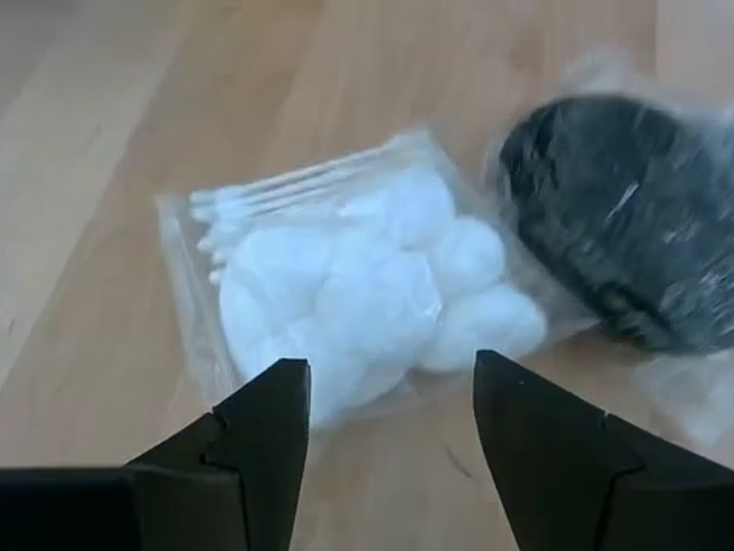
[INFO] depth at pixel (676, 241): 15.3 cm.
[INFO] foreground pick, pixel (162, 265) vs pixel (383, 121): Pixel (162, 265).
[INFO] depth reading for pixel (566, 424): 7.2 cm.
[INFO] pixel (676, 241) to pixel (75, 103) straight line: 20.8 cm.
